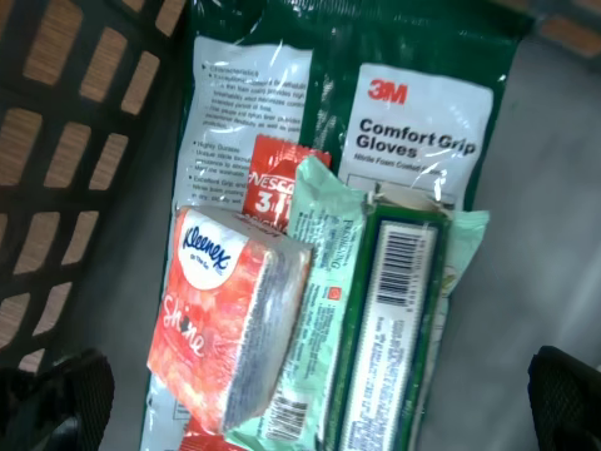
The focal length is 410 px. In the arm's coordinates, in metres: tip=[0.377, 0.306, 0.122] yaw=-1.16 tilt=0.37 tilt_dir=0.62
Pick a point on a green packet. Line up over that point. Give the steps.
Green packet: pixel (387, 331)
Going straight down, the gripper lands at: (332, 296)
Offset right in the picture ≈ 0.020 m
Offset up in the picture ≈ -0.004 m
Picture right, in the arm's axes = (cos(yaw), sin(yaw)) = (cos(-1.16), sin(-1.16)) = (0.399, -0.917)
Picture up, in the arm's axes = (-sin(yaw), cos(yaw)) = (0.917, 0.399)
Move = offset right × picture right + offset up × picture up = 0.020 × (0.399, -0.917) + (-0.004) × (0.917, 0.399) = (0.004, -0.020) m
Target = tip + move = (0.377, 0.306) + (0.004, -0.020) = (0.381, 0.286) m
Length of the move = √(0.004² + (-0.020)²) = 0.02040 m
Lined up to begin with (within 0.02 m)? 0.02040 ≥ 0.02, so no
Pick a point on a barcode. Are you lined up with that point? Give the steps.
Barcode: pixel (287, 419)
Going straight down, the gripper lands at: (332, 296)
Offset right in the picture ≈ -0.019 m
Offset up in the picture ≈ -0.053 m
Picture right, in the arm's axes = (cos(yaw), sin(yaw)) = (cos(-1.16), sin(-1.16)) = (0.399, -0.917)
Picture up, in the arm's axes = (-sin(yaw), cos(yaw)) = (0.917, 0.399)
Move = offset right × picture right + offset up × picture up = -0.019 × (0.399, -0.917) + (-0.053) × (0.917, 0.399) = (-0.056, -0.004) m
Target = tip + move = (0.377, 0.306) + (-0.056, -0.004) = (0.321, 0.302) m
Length of the move = √((-0.056)² + (-0.004)²) = 0.056 m
Lined up (within 0.02 m)? 0.056 ≥ 0.02, so no
